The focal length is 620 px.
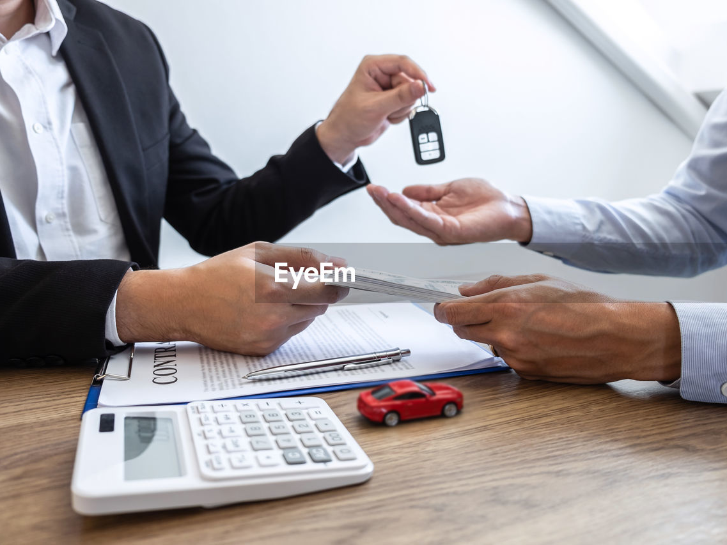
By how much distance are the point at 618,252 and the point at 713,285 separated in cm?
105

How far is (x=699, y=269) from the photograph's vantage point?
1076 millimetres

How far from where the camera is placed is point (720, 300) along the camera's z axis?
1.91 m

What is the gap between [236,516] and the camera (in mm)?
363

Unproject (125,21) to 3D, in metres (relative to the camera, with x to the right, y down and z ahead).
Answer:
(-0.42, -0.45, 1.11)

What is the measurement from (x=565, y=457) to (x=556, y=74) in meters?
1.42

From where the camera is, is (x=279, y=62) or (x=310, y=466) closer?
(x=310, y=466)

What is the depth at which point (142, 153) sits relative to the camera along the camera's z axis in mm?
1051

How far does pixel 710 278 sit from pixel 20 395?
1934mm

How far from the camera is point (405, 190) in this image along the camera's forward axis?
1.13 metres

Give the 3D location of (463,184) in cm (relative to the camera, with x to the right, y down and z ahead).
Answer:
(18, -15, 108)

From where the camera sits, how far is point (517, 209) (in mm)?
1062

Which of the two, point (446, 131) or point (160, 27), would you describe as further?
point (446, 131)

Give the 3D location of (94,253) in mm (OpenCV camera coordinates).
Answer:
(-435, -30, 1007)

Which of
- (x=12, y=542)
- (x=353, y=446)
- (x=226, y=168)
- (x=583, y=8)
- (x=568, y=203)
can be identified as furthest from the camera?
(x=583, y=8)

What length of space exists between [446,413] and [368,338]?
202 mm

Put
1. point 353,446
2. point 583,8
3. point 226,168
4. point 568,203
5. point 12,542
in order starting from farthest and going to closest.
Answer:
point 583,8, point 226,168, point 568,203, point 353,446, point 12,542

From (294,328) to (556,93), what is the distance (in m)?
1.28

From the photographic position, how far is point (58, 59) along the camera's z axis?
981 millimetres

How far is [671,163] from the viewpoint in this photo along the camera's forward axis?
1.80 metres

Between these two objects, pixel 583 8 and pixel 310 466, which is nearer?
pixel 310 466

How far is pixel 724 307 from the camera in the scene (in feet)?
1.94

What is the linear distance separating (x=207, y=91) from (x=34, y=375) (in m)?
0.86
